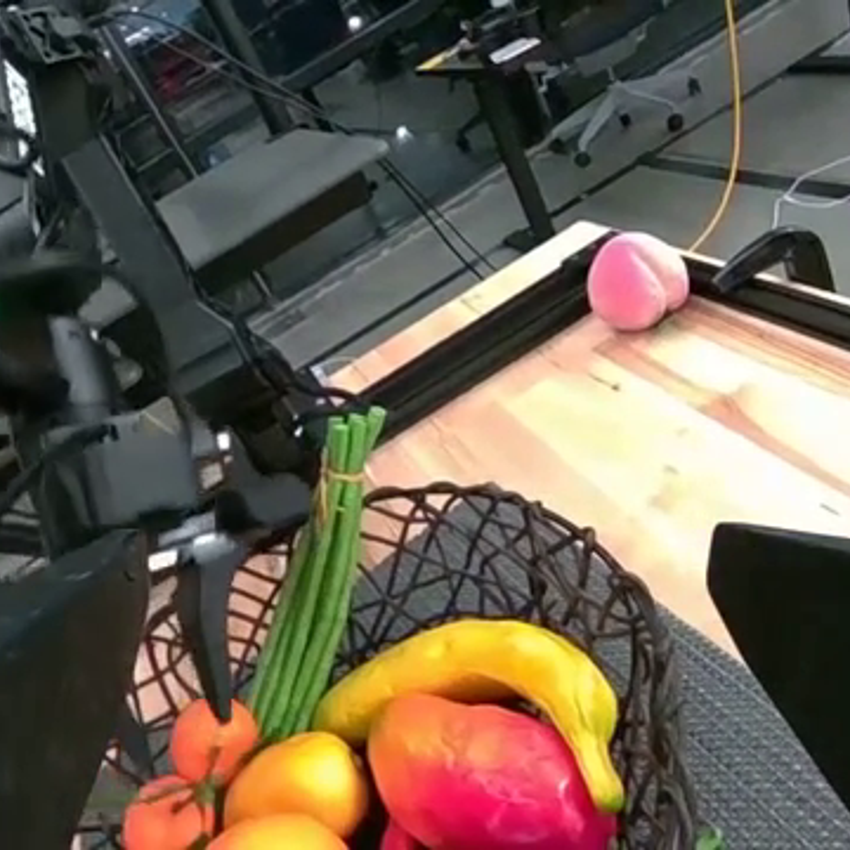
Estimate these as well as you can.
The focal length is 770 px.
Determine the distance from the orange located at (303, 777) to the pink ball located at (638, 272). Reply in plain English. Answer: A string stretched from the orange located at (303, 777) to the pink ball located at (638, 272) would measure 45.8 centimetres.
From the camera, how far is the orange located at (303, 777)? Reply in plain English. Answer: Along the camera's viewing axis, the orange located at (303, 777) is 35.7 centimetres out.
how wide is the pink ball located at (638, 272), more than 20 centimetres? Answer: no
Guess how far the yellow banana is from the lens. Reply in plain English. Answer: The yellow banana lies at roughly 35.5 centimetres from the camera.
